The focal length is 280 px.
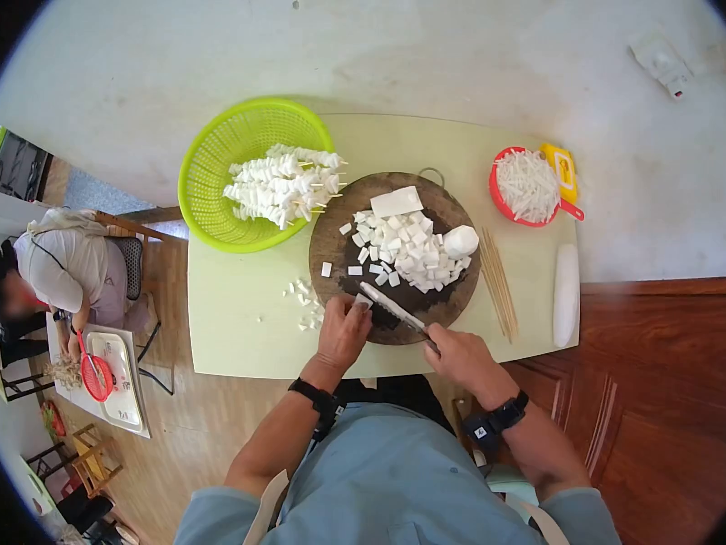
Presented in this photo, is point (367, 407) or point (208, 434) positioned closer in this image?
point (367, 407)

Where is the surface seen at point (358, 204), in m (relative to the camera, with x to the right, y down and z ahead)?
(-0.010, -0.127, 0.513)

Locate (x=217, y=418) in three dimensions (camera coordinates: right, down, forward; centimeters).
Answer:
(-74.7, 73.6, 114.3)

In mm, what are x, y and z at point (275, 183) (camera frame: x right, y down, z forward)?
(-146, -146, 431)

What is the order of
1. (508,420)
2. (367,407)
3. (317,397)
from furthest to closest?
(367,407)
(317,397)
(508,420)

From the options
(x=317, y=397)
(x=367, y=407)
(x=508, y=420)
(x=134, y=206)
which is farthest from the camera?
(x=134, y=206)

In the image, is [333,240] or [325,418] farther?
[333,240]

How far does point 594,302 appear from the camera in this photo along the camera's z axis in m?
0.520

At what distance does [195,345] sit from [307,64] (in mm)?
601

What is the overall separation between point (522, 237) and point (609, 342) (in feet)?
1.137

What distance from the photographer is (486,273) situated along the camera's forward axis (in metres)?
0.569

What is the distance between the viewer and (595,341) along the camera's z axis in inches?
19.76

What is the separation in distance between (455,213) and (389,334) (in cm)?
27.2

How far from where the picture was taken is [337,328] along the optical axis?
433mm

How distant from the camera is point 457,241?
0.464 metres

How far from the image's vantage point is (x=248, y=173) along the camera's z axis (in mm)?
473

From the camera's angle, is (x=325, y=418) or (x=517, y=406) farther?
(x=325, y=418)

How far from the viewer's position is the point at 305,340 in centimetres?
53.6

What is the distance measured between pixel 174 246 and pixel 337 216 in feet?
3.598

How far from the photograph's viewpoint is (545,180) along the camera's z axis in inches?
17.94

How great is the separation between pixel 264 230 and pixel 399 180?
286 millimetres

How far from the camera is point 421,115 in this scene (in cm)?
56.3

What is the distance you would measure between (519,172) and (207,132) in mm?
636
